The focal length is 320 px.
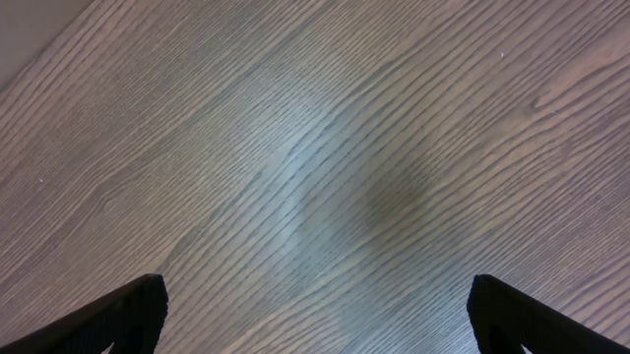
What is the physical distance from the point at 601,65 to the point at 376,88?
20.7 cm

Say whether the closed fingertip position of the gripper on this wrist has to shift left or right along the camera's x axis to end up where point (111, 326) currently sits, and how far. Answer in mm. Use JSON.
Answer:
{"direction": "left", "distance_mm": 45}

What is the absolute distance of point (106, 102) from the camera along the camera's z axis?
0.336 m

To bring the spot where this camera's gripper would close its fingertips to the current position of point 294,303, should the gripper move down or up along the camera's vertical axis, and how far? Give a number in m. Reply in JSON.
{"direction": "down", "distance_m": 0.096}

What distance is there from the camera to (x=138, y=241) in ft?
1.111

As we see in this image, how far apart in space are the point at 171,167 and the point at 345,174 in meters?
0.180

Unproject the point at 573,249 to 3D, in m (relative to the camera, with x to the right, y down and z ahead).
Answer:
(0.249, 0.070, 0.301)

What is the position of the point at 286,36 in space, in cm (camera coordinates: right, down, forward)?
(-2.5, -13.8, 31.7)

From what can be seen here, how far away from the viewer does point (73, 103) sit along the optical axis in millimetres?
339

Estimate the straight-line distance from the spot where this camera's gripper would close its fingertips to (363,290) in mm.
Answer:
244

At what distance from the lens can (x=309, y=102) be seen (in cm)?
31.8

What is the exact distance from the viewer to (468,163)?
0.307 meters

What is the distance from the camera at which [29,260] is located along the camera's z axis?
1.150ft

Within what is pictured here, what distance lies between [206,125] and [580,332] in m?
0.322

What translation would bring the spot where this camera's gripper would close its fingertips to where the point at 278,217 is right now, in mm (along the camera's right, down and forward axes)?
(-34, 8, 230)

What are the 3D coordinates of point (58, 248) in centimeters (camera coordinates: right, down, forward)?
(-27.8, 8.0, 34.7)

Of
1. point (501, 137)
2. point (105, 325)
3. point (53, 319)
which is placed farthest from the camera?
point (53, 319)

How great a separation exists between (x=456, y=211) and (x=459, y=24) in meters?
0.180

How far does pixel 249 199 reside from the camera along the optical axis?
0.326 metres

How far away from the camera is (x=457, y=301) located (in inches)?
12.28

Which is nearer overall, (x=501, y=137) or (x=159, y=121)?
(x=501, y=137)

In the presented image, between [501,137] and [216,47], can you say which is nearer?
[501,137]

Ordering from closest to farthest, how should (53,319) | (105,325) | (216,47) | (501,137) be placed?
(105,325), (501,137), (216,47), (53,319)

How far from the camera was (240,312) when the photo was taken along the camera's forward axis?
332 millimetres

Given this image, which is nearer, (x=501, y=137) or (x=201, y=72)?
(x=501, y=137)

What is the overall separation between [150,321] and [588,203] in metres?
0.371

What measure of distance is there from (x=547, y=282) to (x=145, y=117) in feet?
1.426
